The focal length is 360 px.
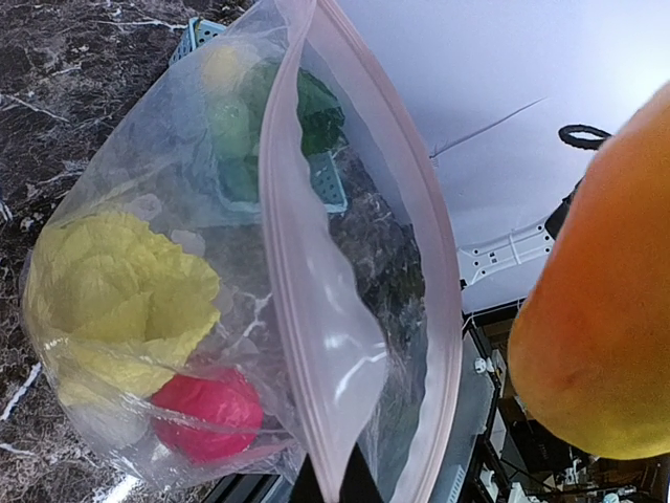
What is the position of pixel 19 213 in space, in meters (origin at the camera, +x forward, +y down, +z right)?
(0.257, -0.038, -0.296)

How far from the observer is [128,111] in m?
0.379

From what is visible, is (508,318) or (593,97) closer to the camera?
(593,97)

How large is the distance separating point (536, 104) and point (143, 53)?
69.0 centimetres

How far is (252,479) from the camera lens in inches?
13.67

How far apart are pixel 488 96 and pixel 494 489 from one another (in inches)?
37.18

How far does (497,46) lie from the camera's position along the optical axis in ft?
1.834

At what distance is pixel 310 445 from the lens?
72 millimetres

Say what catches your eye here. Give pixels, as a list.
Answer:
- pinkish zipper (304, 262)

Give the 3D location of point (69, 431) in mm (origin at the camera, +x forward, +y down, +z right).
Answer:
(235, 158, -228)

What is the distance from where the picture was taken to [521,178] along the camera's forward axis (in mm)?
660

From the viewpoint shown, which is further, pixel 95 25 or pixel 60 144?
pixel 95 25

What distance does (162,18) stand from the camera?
0.458m

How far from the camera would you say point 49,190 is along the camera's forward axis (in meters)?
0.287

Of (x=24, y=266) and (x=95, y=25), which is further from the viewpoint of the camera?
(x=95, y=25)

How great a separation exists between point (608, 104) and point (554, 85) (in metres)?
0.118

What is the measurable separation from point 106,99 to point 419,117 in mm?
594

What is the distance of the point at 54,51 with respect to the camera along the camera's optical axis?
0.312m
